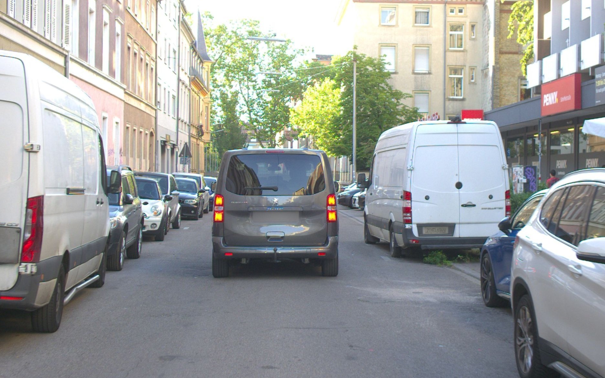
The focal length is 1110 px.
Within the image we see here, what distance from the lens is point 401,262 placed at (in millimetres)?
19628

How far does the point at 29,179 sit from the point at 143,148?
4072 centimetres

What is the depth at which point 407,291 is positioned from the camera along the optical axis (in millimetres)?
14520

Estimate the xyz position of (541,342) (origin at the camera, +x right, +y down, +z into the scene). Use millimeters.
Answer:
(1744, 1110, 8092)

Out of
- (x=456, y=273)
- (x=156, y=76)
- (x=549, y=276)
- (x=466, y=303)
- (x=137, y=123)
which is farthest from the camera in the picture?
(x=156, y=76)

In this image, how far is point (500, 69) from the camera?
7980 cm

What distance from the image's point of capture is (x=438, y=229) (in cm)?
1943

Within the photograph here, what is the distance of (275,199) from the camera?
50.4 feet

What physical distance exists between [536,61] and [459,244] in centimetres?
5825

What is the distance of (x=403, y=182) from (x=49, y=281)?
38.6 feet

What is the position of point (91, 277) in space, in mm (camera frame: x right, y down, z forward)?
(-2495, 1046, 13125)

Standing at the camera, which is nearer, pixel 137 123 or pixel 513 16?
pixel 137 123

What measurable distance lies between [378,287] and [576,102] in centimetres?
1907

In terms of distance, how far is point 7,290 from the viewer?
9.36 meters

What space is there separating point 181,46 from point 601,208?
6021cm

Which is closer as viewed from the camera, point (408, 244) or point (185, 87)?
point (408, 244)

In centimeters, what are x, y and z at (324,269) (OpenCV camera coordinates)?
(32, 114, 1587)

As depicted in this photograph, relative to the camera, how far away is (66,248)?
416 inches

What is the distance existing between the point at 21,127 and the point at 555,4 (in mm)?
61536

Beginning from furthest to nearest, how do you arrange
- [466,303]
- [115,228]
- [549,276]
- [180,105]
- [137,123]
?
[180,105], [137,123], [115,228], [466,303], [549,276]

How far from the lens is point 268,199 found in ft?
50.3

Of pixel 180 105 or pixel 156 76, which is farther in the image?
pixel 180 105

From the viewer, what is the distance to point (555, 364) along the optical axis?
7.66m
